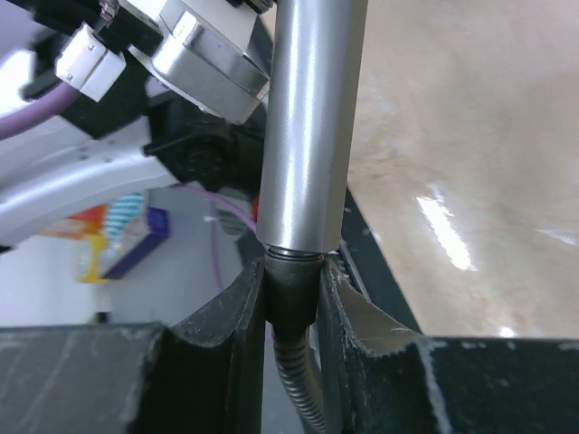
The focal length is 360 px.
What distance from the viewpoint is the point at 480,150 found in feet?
0.915

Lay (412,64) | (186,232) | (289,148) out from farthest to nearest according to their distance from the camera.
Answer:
(186,232) > (412,64) > (289,148)

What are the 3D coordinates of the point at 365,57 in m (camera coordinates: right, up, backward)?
(0.072, 0.173, -0.371)

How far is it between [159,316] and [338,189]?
50.5cm

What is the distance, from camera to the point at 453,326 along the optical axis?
27.2cm

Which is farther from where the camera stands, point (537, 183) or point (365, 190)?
point (365, 190)

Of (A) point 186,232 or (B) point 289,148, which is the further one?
(A) point 186,232

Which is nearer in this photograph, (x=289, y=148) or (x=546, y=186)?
(x=289, y=148)

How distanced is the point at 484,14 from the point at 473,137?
107 millimetres

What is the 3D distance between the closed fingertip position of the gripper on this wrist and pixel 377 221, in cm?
19.7

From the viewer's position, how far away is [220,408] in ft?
0.204

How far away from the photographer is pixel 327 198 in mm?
122

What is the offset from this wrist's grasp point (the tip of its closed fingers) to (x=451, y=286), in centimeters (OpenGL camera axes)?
(12.3, -3.2, -12.8)

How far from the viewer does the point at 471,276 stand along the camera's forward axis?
0.882 feet

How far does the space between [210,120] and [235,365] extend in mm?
280

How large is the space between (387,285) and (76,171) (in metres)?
0.296

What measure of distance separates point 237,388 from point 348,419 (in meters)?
0.023

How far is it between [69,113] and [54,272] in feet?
2.800

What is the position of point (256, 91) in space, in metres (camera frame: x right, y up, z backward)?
(-0.016, 0.051, -0.138)

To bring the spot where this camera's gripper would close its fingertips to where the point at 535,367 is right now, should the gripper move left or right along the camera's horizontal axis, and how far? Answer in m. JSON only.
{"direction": "right", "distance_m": 0.023}

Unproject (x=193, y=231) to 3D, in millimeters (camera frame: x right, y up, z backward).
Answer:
(-151, -14, -519)

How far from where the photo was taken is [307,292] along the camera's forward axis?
0.126 metres

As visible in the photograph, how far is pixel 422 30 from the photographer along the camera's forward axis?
33.1 centimetres

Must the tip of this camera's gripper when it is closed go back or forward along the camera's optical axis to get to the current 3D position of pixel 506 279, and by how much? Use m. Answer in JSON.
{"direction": "forward", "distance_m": 0.104}

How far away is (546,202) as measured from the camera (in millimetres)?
244

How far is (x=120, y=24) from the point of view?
114 mm

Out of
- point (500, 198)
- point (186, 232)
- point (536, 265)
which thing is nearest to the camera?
point (536, 265)
